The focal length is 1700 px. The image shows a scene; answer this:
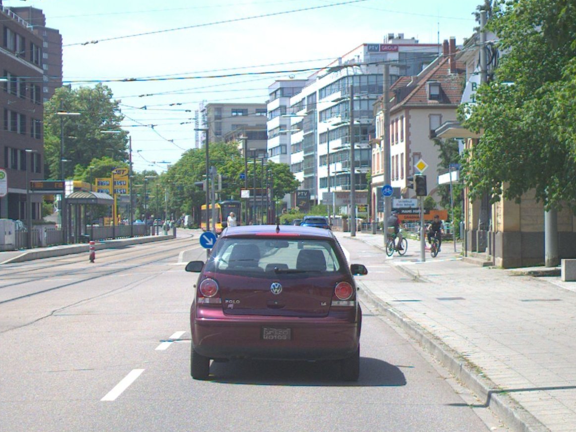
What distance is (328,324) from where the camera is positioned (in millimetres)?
15202

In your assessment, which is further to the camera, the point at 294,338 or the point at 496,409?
the point at 294,338

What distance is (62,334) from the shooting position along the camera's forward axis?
77.1 feet

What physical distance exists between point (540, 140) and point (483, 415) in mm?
28943

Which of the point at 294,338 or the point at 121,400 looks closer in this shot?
the point at 121,400

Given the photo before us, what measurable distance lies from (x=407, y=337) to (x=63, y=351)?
509 cm

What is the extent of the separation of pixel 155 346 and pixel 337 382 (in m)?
4.98

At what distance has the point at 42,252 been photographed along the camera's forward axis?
6895 centimetres

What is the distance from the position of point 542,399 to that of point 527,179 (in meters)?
29.7

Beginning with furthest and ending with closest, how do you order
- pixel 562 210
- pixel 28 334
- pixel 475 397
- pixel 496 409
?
pixel 562 210
pixel 28 334
pixel 475 397
pixel 496 409

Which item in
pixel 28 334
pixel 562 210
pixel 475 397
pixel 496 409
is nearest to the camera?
pixel 496 409

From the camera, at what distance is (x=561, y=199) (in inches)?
1641

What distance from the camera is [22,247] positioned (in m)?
74.8

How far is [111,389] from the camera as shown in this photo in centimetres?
1534

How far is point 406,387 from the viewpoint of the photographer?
15.9m

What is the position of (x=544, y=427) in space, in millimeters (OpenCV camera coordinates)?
(1791, 1469, 11841)

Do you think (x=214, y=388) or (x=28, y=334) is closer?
(x=214, y=388)

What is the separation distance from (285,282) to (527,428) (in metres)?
3.79

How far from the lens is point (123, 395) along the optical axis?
14.8m

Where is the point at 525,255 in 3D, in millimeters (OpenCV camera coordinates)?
(6802, 1118, 48660)

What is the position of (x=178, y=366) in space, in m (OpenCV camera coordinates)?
(-1.14, 1.55, 17.72)

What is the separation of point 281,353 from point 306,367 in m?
0.26

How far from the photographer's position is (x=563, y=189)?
42.1 m
